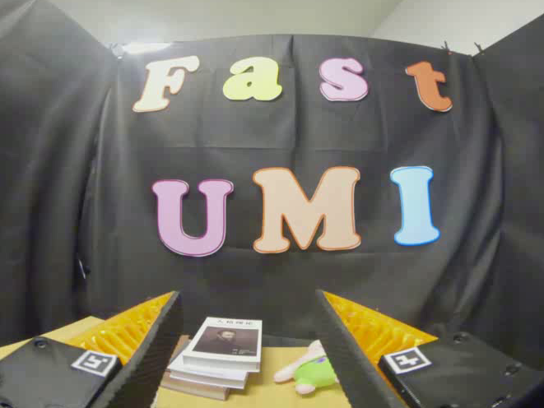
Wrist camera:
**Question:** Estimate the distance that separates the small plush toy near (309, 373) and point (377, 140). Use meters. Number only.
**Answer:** 0.898

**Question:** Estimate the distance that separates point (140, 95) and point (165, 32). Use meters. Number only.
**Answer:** 1.541

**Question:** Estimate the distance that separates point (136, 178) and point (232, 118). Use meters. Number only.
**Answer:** 0.486

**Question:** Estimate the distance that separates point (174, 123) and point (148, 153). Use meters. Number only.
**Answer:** 0.181

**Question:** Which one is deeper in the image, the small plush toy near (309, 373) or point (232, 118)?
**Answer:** point (232, 118)

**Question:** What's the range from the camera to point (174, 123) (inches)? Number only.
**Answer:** 40.5

